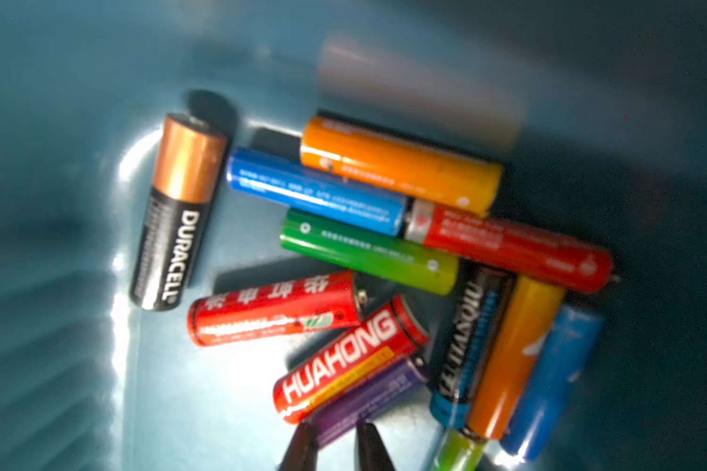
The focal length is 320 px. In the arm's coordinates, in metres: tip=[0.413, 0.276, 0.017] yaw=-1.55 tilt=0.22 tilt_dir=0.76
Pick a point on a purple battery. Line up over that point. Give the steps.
Purple battery: at (370, 395)
Going straight down, the gripper lands at: (332, 425)
Gap right in the image ≈ 0.011 m
Gap up in the image ≈ 0.021 m
Image right, in the arm's axes = (cos(yaw), sin(yaw)) = (cos(-1.55), sin(-1.55)) = (0.021, -1.000)
Image up, in the arm's axes = (-sin(yaw), cos(yaw)) = (1.000, 0.021)
Move = gap right × image right + gap up × image up = 0.011 × (0.021, -1.000) + 0.021 × (1.000, 0.021) = (0.021, -0.011) m
Goal = tip + move = (0.413, 0.276) + (0.021, -0.011) = (0.434, 0.265) m
Length of the move = √(0.021² + (-0.011)²) = 0.024 m
Lined up before moving (within 0.02 m)? 0.024 ≥ 0.02, so no
